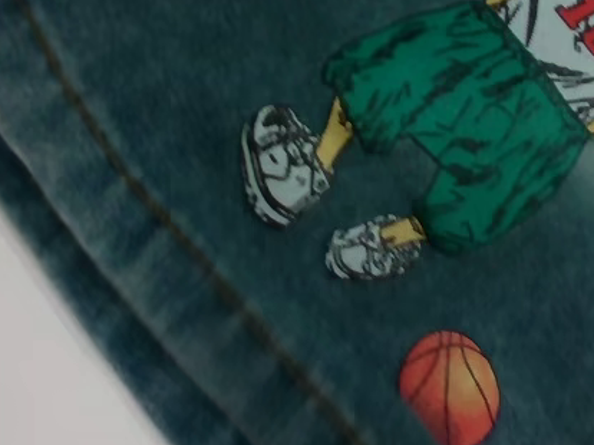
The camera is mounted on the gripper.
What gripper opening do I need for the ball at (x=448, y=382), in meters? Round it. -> 0.03 m.
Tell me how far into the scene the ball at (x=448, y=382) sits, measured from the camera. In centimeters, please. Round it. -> 21 cm.
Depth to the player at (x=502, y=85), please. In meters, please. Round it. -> 0.23 m.
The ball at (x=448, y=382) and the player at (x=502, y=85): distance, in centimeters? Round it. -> 8 cm.
